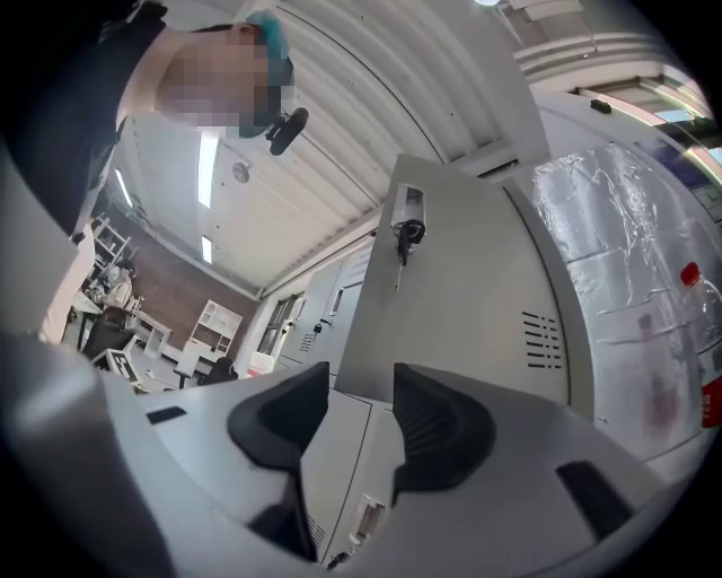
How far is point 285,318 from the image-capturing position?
323.6 cm

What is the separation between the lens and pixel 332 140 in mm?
1143

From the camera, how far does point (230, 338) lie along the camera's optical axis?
3725 millimetres

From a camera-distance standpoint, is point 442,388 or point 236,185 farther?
point 236,185

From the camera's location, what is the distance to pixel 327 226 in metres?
2.007

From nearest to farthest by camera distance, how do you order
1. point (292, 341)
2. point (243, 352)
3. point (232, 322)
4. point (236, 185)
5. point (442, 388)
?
point (442, 388) < point (292, 341) < point (236, 185) < point (243, 352) < point (232, 322)

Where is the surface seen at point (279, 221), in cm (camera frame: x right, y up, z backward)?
(-109.6, 83.5, -209.7)

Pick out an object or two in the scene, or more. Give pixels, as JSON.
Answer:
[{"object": "key", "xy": [405, 236]}]

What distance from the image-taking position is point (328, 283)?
0.680m

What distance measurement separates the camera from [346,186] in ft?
4.941

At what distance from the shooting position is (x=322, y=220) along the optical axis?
194.6cm

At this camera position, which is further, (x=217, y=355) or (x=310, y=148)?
(x=217, y=355)

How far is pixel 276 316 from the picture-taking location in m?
3.647

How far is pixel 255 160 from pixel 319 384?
211.8 cm

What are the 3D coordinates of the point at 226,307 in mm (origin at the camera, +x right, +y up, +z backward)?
(-3589, -644, -3840)

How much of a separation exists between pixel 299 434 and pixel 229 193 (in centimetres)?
273.6

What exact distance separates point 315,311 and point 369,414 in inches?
17.48
